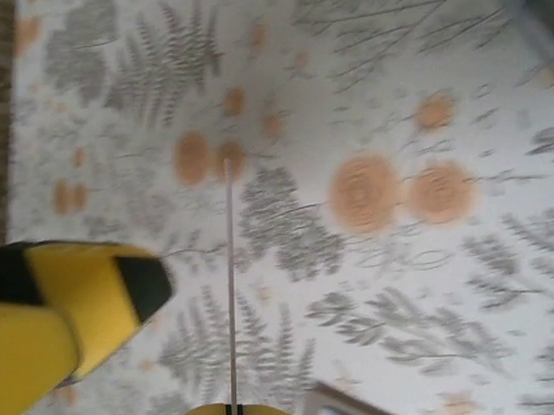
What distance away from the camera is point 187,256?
373mm

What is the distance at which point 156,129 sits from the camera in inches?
15.77

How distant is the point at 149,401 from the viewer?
0.405 meters

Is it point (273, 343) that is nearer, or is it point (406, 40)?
point (406, 40)

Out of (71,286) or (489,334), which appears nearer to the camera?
(71,286)

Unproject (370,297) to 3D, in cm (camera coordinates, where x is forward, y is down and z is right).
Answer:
(27.0, 4.7, 4.8)

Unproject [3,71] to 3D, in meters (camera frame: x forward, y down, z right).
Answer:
(0.652, -0.179, -0.361)

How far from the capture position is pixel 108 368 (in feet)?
1.478

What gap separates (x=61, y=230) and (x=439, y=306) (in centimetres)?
40.5

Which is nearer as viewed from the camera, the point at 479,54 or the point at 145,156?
the point at 479,54

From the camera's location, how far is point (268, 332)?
1.043ft

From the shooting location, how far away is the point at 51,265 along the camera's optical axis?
0.190m

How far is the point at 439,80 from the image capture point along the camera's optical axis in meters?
0.249

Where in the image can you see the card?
(233,302)

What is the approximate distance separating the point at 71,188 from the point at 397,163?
356mm

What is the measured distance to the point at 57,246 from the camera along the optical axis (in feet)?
0.655

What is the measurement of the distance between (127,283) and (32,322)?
7.0 cm

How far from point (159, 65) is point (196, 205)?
119mm
